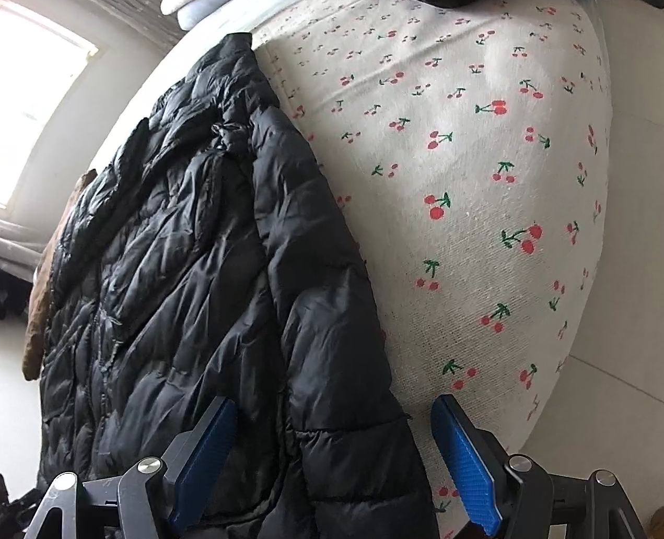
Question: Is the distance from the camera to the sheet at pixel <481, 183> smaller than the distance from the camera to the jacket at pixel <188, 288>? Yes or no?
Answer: yes

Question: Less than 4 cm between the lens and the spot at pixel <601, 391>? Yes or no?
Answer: no

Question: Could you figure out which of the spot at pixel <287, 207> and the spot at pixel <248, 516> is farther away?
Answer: the spot at pixel <287, 207>

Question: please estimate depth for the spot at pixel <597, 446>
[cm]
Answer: 7.0 cm

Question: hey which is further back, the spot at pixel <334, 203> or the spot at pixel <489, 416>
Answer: the spot at pixel <334, 203>

